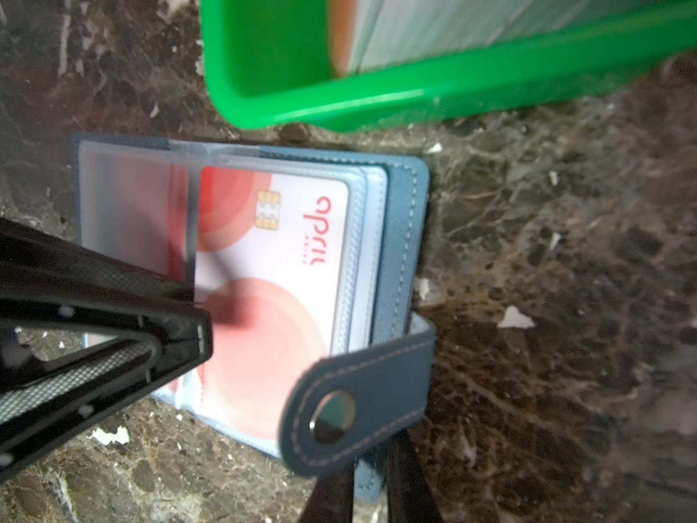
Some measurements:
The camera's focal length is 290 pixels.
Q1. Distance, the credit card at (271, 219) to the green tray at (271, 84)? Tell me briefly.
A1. About 0.039 metres apart.

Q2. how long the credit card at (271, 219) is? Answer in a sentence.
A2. I'd say 0.091 metres.

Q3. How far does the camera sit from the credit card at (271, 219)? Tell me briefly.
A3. Roughly 0.096 metres.

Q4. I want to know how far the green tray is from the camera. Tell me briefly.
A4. Looks like 0.067 metres.

